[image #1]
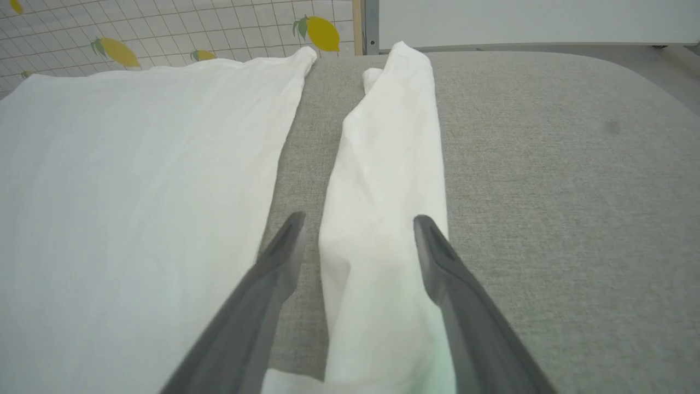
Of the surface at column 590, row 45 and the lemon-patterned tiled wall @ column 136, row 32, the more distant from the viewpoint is the surface at column 590, row 45.
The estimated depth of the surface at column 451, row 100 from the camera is 214 millimeters.
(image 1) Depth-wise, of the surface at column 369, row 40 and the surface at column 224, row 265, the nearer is the surface at column 224, row 265.
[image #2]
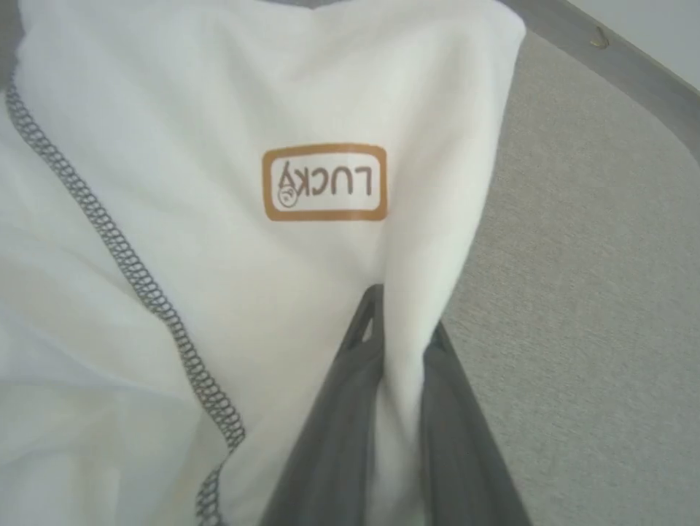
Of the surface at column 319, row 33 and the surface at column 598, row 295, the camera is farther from the surface at column 598, row 295.
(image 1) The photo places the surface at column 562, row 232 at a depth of 136 millimeters.
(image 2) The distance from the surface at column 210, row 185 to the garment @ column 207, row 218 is 12 millimeters.
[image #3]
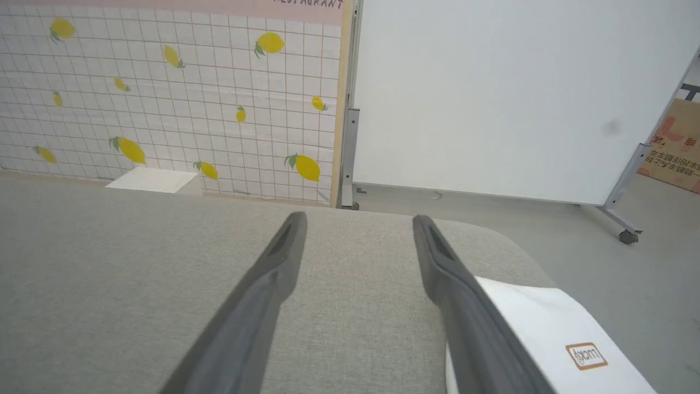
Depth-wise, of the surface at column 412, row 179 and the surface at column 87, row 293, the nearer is the surface at column 87, row 293.
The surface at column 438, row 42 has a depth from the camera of 857 millimeters.
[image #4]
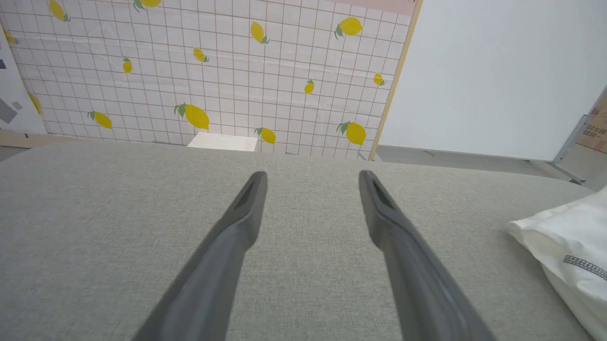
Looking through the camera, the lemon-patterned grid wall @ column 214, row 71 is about 751 millimeters away.
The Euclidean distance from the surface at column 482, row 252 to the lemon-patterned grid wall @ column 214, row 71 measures 804 millimeters.
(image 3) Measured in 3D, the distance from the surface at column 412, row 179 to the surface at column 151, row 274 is 962 millimeters.
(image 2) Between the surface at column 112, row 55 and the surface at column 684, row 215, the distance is 365 millimeters.
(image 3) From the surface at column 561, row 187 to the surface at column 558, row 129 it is 260 millimeters.
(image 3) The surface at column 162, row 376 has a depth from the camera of 185 millimeters.
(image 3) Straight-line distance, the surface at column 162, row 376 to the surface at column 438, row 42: 1002 millimeters.
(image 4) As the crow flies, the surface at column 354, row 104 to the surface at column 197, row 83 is 548 millimeters.
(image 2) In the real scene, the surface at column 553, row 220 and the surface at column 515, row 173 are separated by 37 millimeters, point to point.
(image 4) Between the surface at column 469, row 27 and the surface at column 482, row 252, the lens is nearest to the surface at column 482, row 252.
